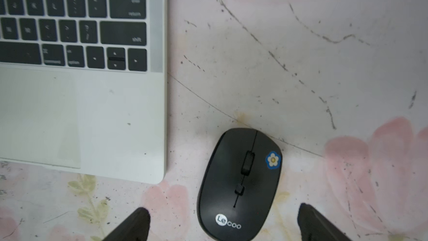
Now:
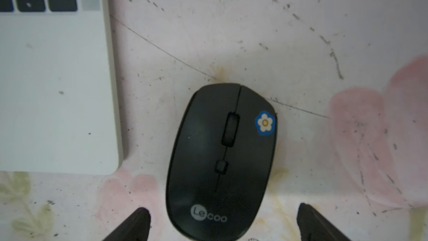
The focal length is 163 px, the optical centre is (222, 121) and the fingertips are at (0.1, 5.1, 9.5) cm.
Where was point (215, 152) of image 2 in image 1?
[235, 178]
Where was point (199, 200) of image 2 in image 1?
[222, 212]
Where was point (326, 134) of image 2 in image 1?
[321, 169]
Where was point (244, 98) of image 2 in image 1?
[259, 140]
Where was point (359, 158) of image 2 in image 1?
[347, 190]
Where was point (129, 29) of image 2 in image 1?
[179, 82]
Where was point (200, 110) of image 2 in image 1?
[226, 147]
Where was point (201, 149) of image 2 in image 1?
[226, 175]
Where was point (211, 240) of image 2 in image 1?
out of view
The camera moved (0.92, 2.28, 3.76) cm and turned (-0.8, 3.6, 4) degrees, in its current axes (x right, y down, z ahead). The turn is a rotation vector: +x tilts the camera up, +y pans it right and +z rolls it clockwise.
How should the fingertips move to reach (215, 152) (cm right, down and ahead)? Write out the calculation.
Match in image 1: (235, 178)
Lens distortion: small, but non-square pixels can throw off triangulation
Depth ≈ 9.1 cm
Right of the camera = (x - centre x) * depth / focal length = (215 - 222) * 9.1 / 163 = -0.4 cm
Down from the camera = (y - centre y) * depth / focal length = (152 - 121) * 9.1 / 163 = 1.7 cm
Offset = (right, down, depth) - fingertips = (-0.4, 1.7, 9.1) - (0.1, 5.1, 9.5) = (-0.5, -3.4, -0.4) cm
Would closing now pinch that exact spot? no
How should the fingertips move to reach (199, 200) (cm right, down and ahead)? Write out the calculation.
Match in image 1: (222, 212)
Lens distortion: small
With the camera's turn undone = (222, 212) rotated by (0.8, -3.6, -4) degrees = (218, 209)
Disparity in x = 218 - 199 = 19 px
Pixels from centre = 218 - 222 = -4 px
Depth = (focal length * move right - pixels from centre * move ahead) / disparity = (163 * 0.92 - (-4) * 3.76) / 19 = (149.96 - (-15.04)) / 19 = 165 / 19 = 8.7 cm
Right of the camera ≈ -1.2 cm
Down from the camera ≈ 3.9 cm
Offset = (right, down, depth) - fingertips = (-1.2, 3.9, 8.7) - (0.1, 5.1, 9.5) = (-1.3, -1.2, -0.8) cm
Would closing now pinch that exact spot? maybe
